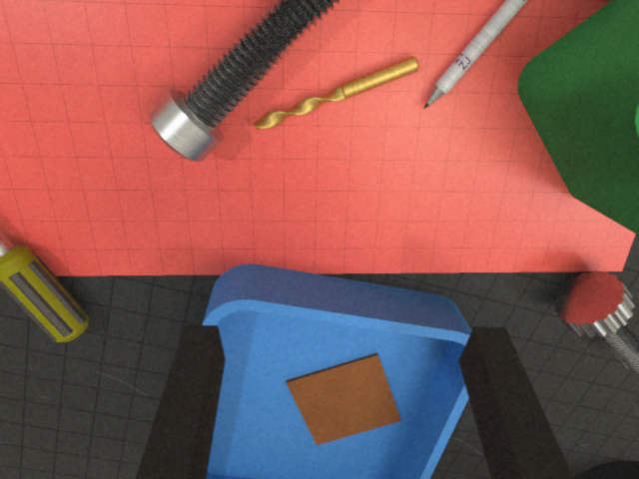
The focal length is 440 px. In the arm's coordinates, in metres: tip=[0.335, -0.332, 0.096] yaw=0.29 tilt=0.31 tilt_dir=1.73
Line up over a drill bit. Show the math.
Drill bit: pixel (342, 92)
Going straight down, the gripper lands at: (315, 182)
Gap right in the picture ≈ 0.011 m
Gap up in the picture ≈ 0.047 m
Picture right, in the arm's axes = (cos(yaw), sin(yaw)) = (cos(0.29), sin(0.29)) = (0.958, 0.286)
Picture up, in the arm's axes = (-sin(yaw), cos(yaw)) = (-0.286, 0.958)
Move = gap right × picture right + gap up × picture up = 0.011 × (0.958, 0.286) + 0.047 × (-0.286, 0.958) = (-0.003, 0.048) m
Target = tip + move = (0.335, -0.332) + (-0.003, 0.048) = (0.332, -0.284) m
Length of the move = √((-0.003)² + 0.048²) = 0.048 m
Lined up already (within 0.02 m)? 0.048 ≥ 0.02, so no
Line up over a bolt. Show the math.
Bolt: pixel (231, 80)
Going straight down, the gripper lands at: (315, 182)
Gap right in the picture ≈ -0.039 m
Gap up in the picture ≈ 0.052 m
Picture right, in the arm's axes = (cos(yaw), sin(yaw)) = (cos(0.29), sin(0.29)) = (0.958, 0.286)
Picture up, in the arm's axes = (-sin(yaw), cos(yaw)) = (-0.286, 0.958)
Move = gap right × picture right + gap up × picture up = -0.039 × (0.958, 0.286) + 0.052 × (-0.286, 0.958) = (-0.052, 0.039) m
Target = tip + move = (0.335, -0.332) + (-0.052, 0.039) = (0.283, -0.293) m
Length of the move = √((-0.052)² + 0.039²) = 0.065 m
Lined up already (within 0.02 m)? 0.065 ≥ 0.02, so no
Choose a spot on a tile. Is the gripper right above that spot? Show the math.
Tile: pixel (344, 399)
Going straight down, the gripper lands at: (315, 182)
Gap right in the picture ≈ 0.022 m
Gap up in the picture ≈ -0.149 m
Picture right, in the arm's axes = (cos(yaw), sin(yaw)) = (cos(0.29), sin(0.29)) = (0.958, 0.286)
Picture up, in the arm's axes = (-sin(yaw), cos(yaw)) = (-0.286, 0.958)
Move = gap right × picture right + gap up × picture up = 0.022 × (0.958, 0.286) + (-0.149) × (-0.286, 0.958) = (0.064, -0.136) m
Target = tip + move = (0.335, -0.332) + (0.064, -0.136) = (0.399, -0.468) m
Length of the move = √(0.064² + (-0.136)²) = 0.150 m
Lined up (within 0.02 m)? 0.150 ≥ 0.02, so no
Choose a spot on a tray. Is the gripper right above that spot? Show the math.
Tray: pixel (301, 347)
Going straight down, the gripper lands at: (315, 182)
Gap right in the picture ≈ -0.008 m
Gap up in the picture ≈ -0.106 m
Picture right, in the arm's axes = (cos(yaw), sin(yaw)) = (cos(0.29), sin(0.29)) = (0.958, 0.286)
Picture up, in the arm's axes = (-sin(yaw), cos(yaw)) = (-0.286, 0.958)
Move = gap right × picture right + gap up × picture up = -0.008 × (0.958, 0.286) + (-0.106) × (-0.286, 0.958) = (0.023, -0.104) m
Target = tip + move = (0.335, -0.332) + (0.023, -0.104) = (0.358, -0.436) m
Length of the move = √(0.023² + (-0.104)²) = 0.107 m
Lined up (within 0.02 m)? 0.107 ≥ 0.02, so no
